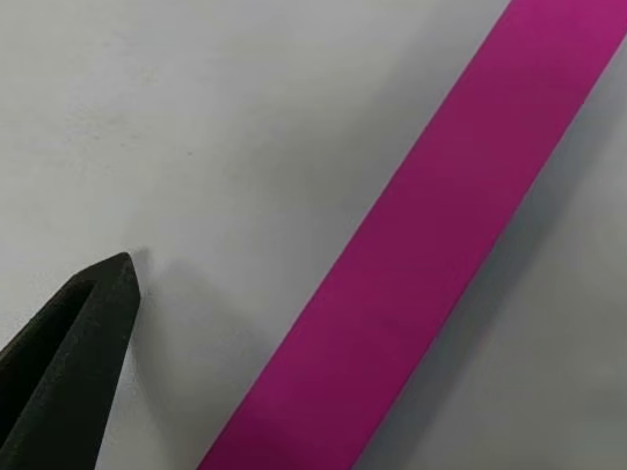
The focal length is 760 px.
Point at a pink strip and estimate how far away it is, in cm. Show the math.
Pixel: (312, 410)
Opposite edges: (370, 211), (470, 278)
Span in the image = sqrt((470 - 370)^2 + (278 - 211)^2) = 120 px
Actual span: about 1.9 cm
Distance from the camera = focal length * actual span / span in the image = 760 * 1.9 / 120 = 12.0 cm
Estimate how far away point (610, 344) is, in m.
0.132
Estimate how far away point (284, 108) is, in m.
0.138
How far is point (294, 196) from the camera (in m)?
0.135
